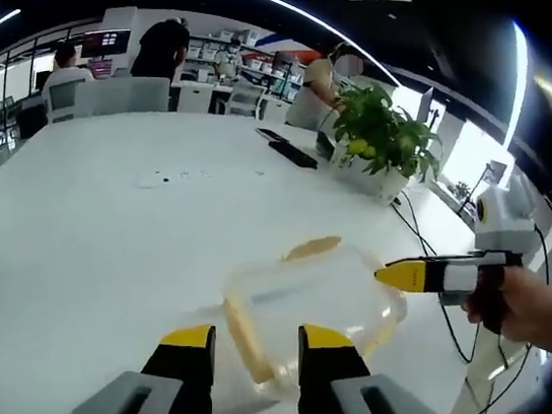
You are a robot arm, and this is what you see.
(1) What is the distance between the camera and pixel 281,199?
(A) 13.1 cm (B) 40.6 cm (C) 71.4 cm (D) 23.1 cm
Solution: B
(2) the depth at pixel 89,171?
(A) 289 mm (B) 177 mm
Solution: A
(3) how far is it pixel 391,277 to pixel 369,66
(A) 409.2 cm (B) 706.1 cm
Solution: B
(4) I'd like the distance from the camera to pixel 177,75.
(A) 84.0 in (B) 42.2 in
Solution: A
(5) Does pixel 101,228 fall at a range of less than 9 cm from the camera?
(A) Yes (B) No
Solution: B
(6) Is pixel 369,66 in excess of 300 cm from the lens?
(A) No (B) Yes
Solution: B
